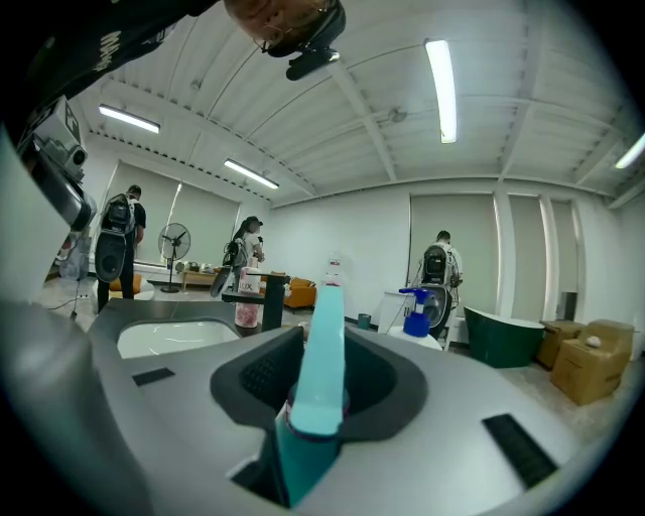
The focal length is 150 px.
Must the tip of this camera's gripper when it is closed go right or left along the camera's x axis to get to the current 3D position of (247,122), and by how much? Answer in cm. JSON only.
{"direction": "left", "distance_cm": 109.7}

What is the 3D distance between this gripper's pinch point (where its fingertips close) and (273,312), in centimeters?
29.7

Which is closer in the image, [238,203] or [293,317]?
[293,317]

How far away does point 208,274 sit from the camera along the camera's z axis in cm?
309.9

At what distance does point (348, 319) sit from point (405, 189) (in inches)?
107.38

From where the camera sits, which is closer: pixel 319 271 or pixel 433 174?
pixel 433 174

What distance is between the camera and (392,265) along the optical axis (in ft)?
8.313

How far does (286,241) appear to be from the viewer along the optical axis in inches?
161.32

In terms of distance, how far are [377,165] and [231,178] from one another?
350.3cm

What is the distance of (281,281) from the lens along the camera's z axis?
37.4 centimetres

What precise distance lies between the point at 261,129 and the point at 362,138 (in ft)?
4.969

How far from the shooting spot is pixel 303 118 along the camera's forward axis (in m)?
1.624

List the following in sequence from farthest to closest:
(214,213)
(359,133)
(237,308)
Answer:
(214,213), (359,133), (237,308)

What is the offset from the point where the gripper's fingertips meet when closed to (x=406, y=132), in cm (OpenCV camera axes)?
(112.9, -171.4, 146.4)

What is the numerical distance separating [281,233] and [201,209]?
229.9 cm

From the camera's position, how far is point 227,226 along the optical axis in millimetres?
3842

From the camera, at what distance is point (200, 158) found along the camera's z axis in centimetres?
242.0

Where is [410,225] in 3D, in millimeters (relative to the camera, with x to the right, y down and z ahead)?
(1543, -532, 2458)

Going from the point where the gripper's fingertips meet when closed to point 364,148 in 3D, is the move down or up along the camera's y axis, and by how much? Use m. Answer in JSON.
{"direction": "up", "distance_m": 1.749}

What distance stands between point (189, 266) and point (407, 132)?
5.003 m

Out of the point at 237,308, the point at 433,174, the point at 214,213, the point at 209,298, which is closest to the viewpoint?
the point at 237,308

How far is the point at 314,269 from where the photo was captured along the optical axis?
11.241 feet

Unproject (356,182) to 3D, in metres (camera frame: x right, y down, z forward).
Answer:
(0.682, -1.513, 2.967)

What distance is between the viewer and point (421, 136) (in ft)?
5.107

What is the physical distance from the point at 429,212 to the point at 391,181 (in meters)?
0.872

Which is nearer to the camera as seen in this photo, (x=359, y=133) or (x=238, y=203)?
(x=359, y=133)

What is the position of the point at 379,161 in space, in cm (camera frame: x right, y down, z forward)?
(97.2, -163.0, 232.0)
